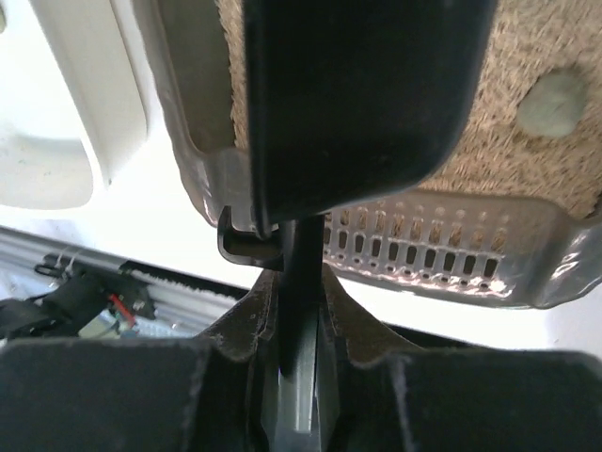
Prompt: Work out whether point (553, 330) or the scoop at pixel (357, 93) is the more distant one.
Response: Point (553, 330).

